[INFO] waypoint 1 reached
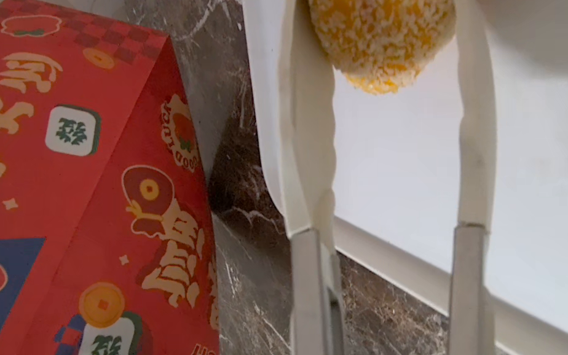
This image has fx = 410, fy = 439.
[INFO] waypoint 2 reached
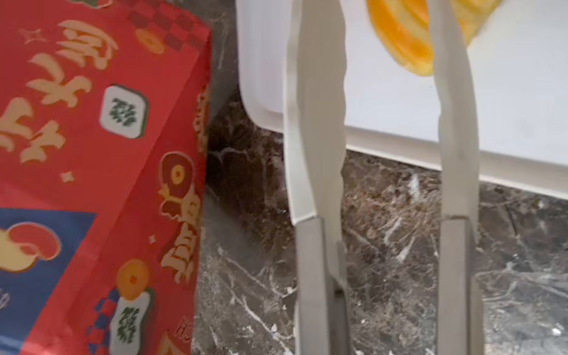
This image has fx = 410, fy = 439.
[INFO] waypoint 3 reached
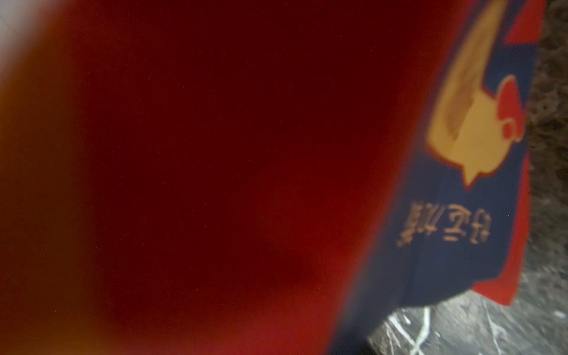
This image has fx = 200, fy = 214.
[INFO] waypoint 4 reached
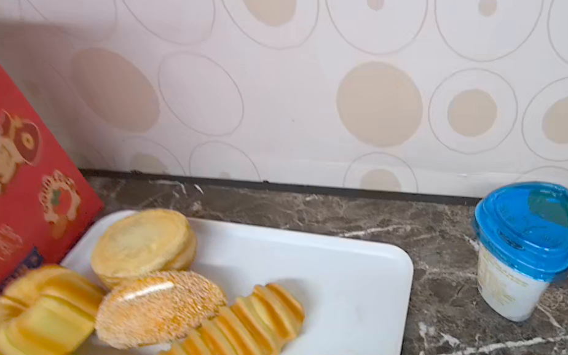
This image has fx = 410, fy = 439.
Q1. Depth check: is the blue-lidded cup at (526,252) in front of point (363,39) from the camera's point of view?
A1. Yes

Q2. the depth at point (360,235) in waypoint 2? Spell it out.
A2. Thirty centimetres

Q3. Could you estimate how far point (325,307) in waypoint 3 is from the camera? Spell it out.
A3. Seven centimetres

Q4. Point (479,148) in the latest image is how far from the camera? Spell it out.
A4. Forty-nine centimetres

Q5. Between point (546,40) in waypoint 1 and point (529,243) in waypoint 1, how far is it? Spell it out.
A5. Seven centimetres

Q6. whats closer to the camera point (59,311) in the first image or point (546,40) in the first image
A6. Point (546,40) in the first image

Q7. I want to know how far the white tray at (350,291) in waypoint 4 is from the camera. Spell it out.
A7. Forty-two centimetres

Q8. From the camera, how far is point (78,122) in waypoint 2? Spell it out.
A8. Thirty-two centimetres

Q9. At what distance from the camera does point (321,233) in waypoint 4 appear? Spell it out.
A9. Fifty centimetres

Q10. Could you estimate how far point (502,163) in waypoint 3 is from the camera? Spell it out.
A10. Nine centimetres

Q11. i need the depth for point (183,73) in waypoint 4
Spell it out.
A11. Fifty-seven centimetres

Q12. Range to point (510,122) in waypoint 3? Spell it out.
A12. Nine centimetres

